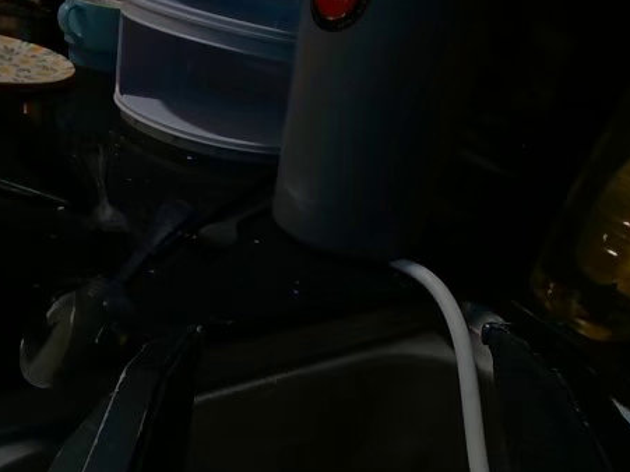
[request] Pixel (226, 134) nearer to the lens than pixel (98, 461)? (yes/no)
[reply] No.
[request] Which one is more distant from the lens: pixel (132, 137) or pixel (604, 155)?
[reply] The more distant is pixel (132, 137).
[request] Can you tell how far pixel (606, 321) is from the camera, in cm? No need to be exact.
[reply] About 37 cm.
[request] How far does pixel (380, 141) lie from the point of view of this shot, in cm? No need to be exact.
[reply] Maybe 34 cm.
[request] Estimate how far from the lens pixel (260, 185) is. Answer in cm. No need to be exact.
[reply] That's 46 cm.
